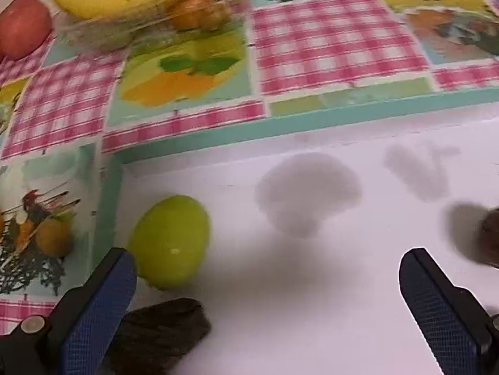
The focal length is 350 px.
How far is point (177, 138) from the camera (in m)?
0.194
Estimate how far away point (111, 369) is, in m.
0.141
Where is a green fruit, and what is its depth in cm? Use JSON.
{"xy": [168, 243], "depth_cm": 15.4}
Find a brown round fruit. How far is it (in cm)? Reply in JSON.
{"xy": [22, 25], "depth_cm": 31.4}
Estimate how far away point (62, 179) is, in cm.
23.1
